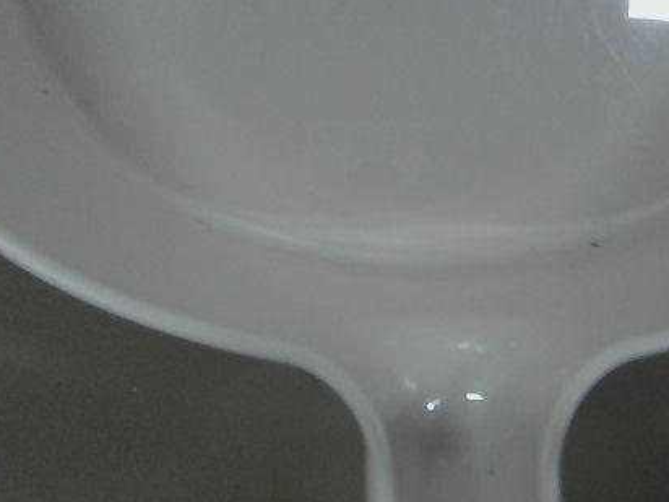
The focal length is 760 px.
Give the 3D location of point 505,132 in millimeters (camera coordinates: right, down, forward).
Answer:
(41, -29, 180)

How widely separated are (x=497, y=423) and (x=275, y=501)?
8.4cm

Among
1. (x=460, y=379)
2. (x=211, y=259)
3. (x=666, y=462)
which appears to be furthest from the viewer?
(x=666, y=462)

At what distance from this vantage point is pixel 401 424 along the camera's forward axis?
0.443 ft

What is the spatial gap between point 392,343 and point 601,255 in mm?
56

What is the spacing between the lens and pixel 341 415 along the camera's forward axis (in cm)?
19.4

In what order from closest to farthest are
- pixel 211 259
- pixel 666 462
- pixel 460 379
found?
pixel 460 379 → pixel 211 259 → pixel 666 462

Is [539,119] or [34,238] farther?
[539,119]

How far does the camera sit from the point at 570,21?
0.585 ft

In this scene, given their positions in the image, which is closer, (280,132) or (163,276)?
(163,276)

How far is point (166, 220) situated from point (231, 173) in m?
0.02

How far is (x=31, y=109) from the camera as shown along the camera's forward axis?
16.8 centimetres

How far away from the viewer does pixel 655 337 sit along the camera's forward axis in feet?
0.45

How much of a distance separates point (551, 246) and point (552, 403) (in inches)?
1.89

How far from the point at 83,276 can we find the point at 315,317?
43 mm

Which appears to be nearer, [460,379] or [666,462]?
[460,379]

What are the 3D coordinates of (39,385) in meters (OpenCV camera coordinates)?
(-0.073, 0.034, 0.195)

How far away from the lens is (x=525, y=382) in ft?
0.45

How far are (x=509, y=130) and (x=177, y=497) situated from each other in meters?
0.12

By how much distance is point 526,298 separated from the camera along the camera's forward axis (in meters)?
0.16

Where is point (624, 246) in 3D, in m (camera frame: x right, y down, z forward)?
(0.066, -0.001, 0.168)

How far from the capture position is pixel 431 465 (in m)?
0.13

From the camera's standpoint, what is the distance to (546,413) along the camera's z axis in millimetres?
135
